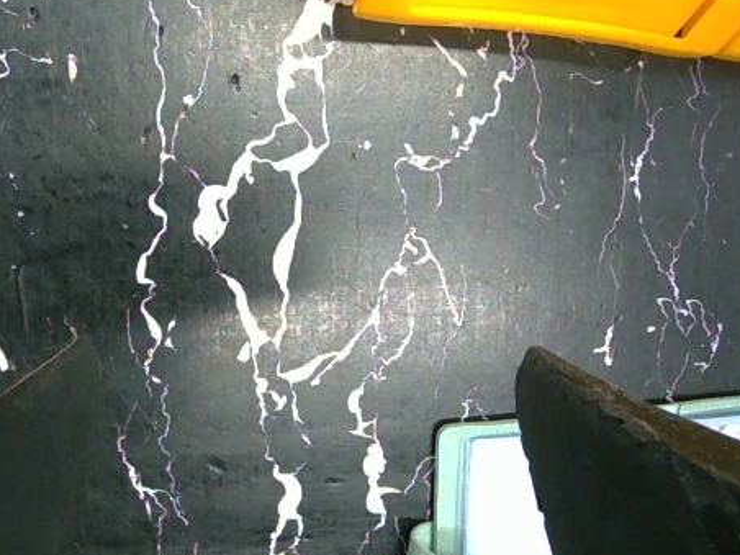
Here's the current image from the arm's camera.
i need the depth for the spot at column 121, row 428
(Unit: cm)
24.1
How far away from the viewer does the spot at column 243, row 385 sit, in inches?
9.8
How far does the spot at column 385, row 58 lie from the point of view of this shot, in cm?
23.9
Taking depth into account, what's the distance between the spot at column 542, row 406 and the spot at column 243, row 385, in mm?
138
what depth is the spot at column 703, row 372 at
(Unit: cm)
29.8
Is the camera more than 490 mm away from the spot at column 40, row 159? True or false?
false
